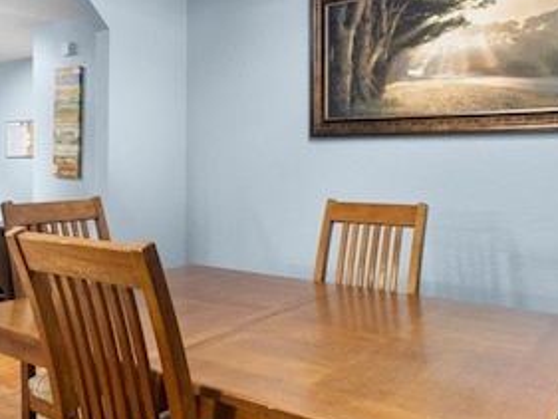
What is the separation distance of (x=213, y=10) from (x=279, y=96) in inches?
29.2

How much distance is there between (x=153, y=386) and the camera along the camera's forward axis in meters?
1.18

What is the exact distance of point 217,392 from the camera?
1159 millimetres

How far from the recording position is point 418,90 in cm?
266

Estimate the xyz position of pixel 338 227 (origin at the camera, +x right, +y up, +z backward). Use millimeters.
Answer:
(316, -86, -2991)

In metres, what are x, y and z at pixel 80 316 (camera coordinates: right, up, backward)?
(-0.42, -0.22, -1.23)

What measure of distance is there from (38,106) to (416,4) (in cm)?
341

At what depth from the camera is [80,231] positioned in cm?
220

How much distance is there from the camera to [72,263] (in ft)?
3.82

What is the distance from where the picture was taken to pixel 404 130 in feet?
8.90

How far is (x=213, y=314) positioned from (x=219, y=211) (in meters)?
1.78

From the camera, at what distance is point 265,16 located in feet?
10.4

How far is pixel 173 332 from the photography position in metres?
1.09

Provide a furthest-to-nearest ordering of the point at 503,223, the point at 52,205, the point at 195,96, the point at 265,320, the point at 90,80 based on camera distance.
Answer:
the point at 90,80, the point at 195,96, the point at 503,223, the point at 52,205, the point at 265,320

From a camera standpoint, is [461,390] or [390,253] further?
[390,253]

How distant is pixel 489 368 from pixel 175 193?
2.57m

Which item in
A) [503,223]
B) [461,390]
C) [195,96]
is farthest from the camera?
[195,96]

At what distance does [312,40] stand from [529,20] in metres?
1.09

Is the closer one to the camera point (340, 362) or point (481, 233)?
point (340, 362)

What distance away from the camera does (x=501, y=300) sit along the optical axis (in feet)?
8.22

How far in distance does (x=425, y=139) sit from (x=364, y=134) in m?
0.32

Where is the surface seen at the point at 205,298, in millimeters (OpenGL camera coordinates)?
(-237, -285, -1873)

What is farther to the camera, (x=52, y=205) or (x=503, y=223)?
(x=503, y=223)
